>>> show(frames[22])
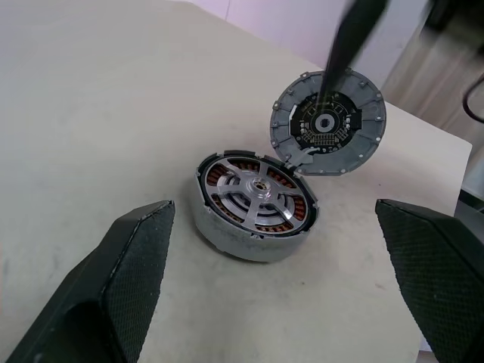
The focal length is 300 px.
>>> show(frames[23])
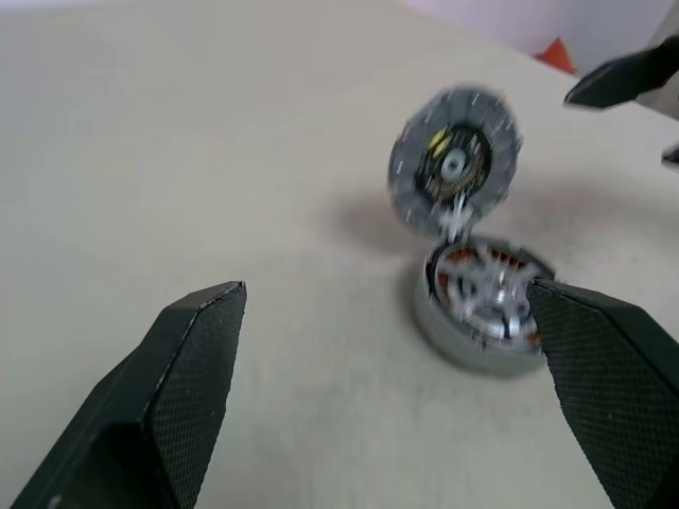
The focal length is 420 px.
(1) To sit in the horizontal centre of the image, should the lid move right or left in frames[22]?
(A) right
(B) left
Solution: B
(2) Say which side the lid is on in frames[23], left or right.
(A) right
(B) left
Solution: A
